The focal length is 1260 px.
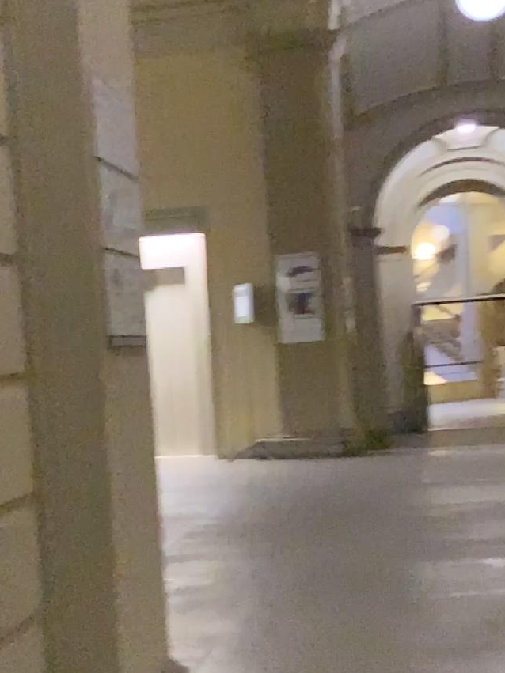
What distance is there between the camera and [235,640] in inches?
183

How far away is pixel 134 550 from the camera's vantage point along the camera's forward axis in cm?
325

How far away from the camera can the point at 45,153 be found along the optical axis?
3116 millimetres

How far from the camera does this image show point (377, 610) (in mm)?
4924

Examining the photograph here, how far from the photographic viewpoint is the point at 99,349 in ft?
10.5

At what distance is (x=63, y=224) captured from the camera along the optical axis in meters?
3.17
